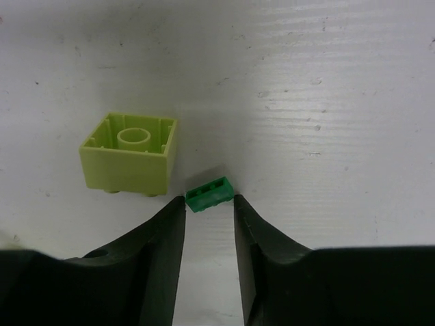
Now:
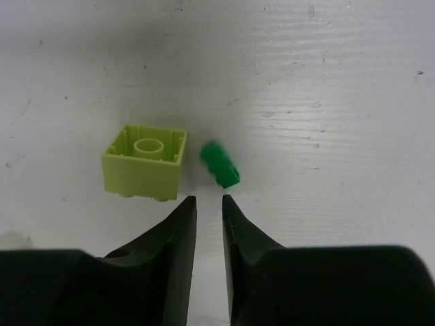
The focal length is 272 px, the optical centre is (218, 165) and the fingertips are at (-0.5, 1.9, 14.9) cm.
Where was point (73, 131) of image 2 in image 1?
[49, 120]
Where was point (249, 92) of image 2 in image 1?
[240, 69]
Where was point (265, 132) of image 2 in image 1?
[260, 115]
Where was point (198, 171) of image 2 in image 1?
[189, 162]
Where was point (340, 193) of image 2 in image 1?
[345, 179]
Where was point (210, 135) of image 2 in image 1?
[200, 121]
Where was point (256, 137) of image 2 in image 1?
[250, 120]
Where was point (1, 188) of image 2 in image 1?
out of view
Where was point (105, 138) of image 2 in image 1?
[86, 128]
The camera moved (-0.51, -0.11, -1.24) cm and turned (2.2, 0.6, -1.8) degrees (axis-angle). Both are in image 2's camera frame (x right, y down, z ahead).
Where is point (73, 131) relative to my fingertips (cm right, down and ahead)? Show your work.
Same point in image 1: (49, 120)
Lens distortion: small
Without the rotation = (49, 120) rotated by (-2.2, -0.6, 1.8) degrees = (47, 125)
Shift in x = 47 - 73 = -26 px
Pixels from centre = 47 - 218 = -171 px
Depth = (focal length * move right - pixels from centre * move ahead) / shift = (272 * (-0.51) - (-171) * (-1.24)) / (-26) = (-138.72 - 212.04) / (-26) = -350.76 / (-26) = 13.5 cm
Right of the camera = (x - centre x) * depth / focal length = (73 - 218) * 13.5 / 272 = -7.2 cm
Down from the camera = (y - centre y) * depth / focal length = (131 - 165) * 13.5 / 272 = -1.7 cm
Offset = (right, down, depth) - fingertips = (-7.2, -1.7, 13.5) - (-0.5, 1.9, 14.9) = (-6.7, -3.6, -1.4) cm
Between the fingers? no
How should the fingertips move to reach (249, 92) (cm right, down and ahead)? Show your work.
Same point in image 1: (240, 69)
Lens distortion: small
Without the rotation = (240, 69) rotated by (-2.2, -0.6, 1.8) degrees = (240, 81)
Shift in y = 81 - 92 = -11 px
Pixels from centre = 81 - 165 = -84 px
Depth = (focal length * move down - pixels from centre * move ahead) / shift = (272 * (-0.11) - (-84) * (-1.24)) / (-11) = (-29.92 - 104.16) / (-11) = -134.08 / (-11) = 12.2 cm
Right of the camera = (x - centre x) * depth / focal length = (249 - 218) * 12.2 / 272 = 1.4 cm
Down from the camera = (y - centre y) * depth / focal length = (92 - 165) * 12.2 / 272 = -3.3 cm
Offset = (right, down, depth) - fingertips = (1.4, -3.3, 12.2) - (-0.5, 1.9, 14.9) = (1.9, -5.2, -2.7) cm
Between the fingers? no
